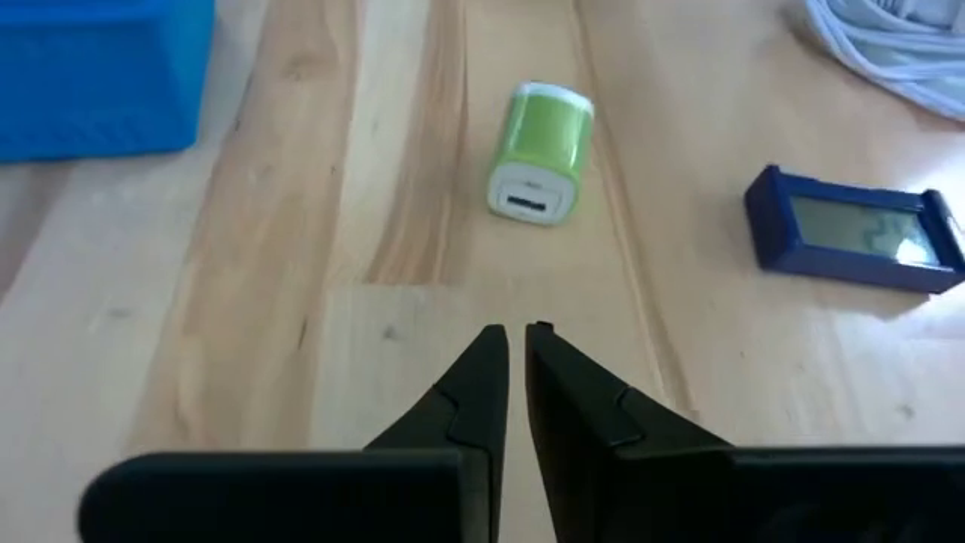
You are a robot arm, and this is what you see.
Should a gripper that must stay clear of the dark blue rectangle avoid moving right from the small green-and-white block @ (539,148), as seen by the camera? Yes
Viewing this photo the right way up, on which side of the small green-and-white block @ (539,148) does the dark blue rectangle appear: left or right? Right
